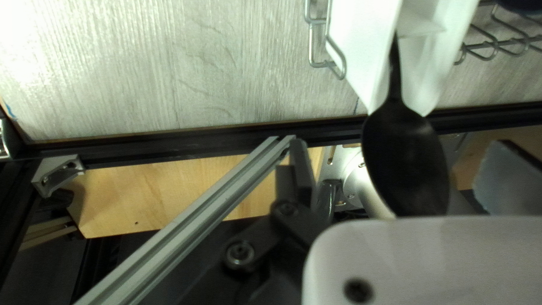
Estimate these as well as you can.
Check whether the distance from the camera to the point at (x=255, y=135) exceeds 14 centimetres. -> yes
Depth estimate for the point at (x=426, y=194), please. Round it. -> about 13 centimetres
Which is the more distant of the black spoon @ (x=405, y=158) and the point at (x=325, y=235)? -> the black spoon @ (x=405, y=158)
